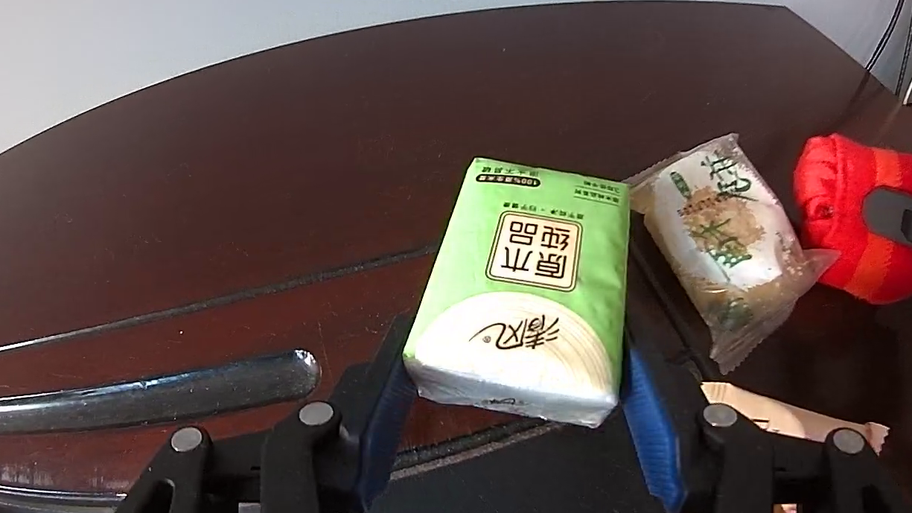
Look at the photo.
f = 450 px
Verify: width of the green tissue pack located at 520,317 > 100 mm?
no
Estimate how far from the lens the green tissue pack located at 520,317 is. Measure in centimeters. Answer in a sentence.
Along the camera's viewing axis, the green tissue pack located at 520,317 is 10.2 cm out.
